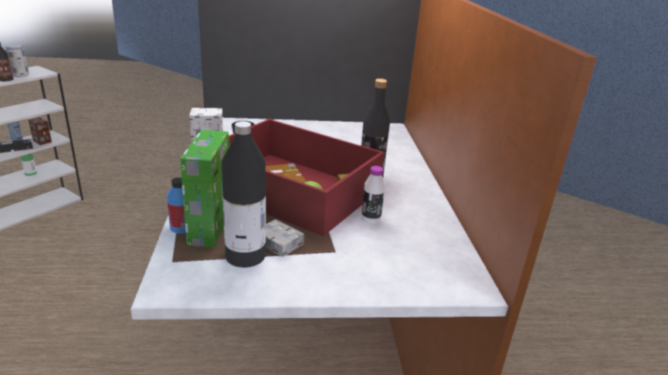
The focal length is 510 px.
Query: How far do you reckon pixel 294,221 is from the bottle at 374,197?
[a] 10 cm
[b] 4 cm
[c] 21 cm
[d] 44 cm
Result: c
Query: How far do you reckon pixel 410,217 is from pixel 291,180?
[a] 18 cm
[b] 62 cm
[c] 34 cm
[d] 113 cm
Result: c
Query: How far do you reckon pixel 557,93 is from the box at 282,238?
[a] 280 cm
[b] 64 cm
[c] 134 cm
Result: b
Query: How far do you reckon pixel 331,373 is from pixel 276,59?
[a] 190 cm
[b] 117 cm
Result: b
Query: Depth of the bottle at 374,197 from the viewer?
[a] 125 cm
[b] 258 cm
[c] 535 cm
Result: a
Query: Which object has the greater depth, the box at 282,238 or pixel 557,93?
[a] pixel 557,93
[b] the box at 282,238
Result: b
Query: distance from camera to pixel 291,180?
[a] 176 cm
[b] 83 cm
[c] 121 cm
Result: c
